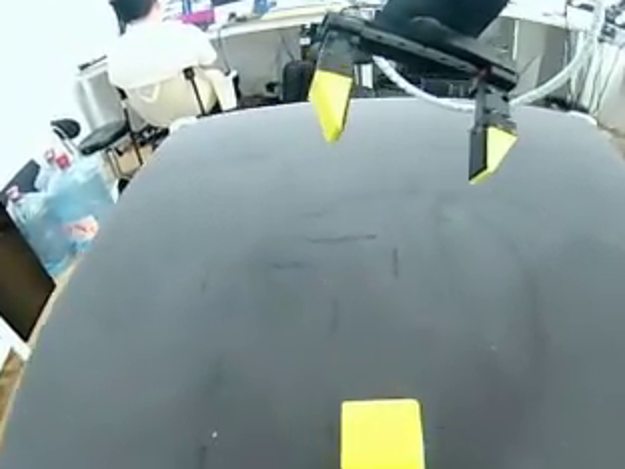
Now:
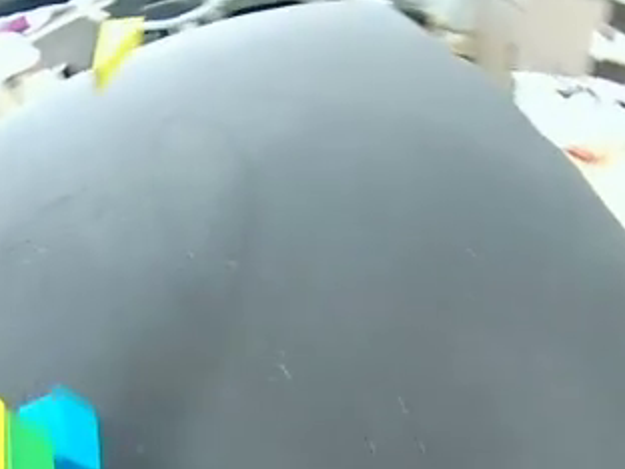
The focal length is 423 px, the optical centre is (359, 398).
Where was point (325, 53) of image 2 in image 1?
[561, 173]
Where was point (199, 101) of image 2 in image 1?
[464, 188]
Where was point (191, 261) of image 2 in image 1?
[491, 346]
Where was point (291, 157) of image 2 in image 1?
[557, 278]
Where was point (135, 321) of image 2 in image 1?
[446, 381]
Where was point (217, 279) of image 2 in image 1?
[514, 368]
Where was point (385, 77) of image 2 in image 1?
[612, 216]
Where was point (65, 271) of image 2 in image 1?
[363, 310]
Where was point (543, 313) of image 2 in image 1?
out of view
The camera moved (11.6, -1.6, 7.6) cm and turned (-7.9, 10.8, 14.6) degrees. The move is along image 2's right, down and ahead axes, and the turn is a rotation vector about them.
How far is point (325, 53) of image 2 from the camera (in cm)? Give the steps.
Match in image 1: (561, 173)
Lens distortion: too large to triangulate
Depth by eye ~ 32.0 cm
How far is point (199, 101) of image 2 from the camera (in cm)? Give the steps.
Match in image 1: (464, 188)
Lens distortion: too large to triangulate
Depth by eye ~ 28.8 cm
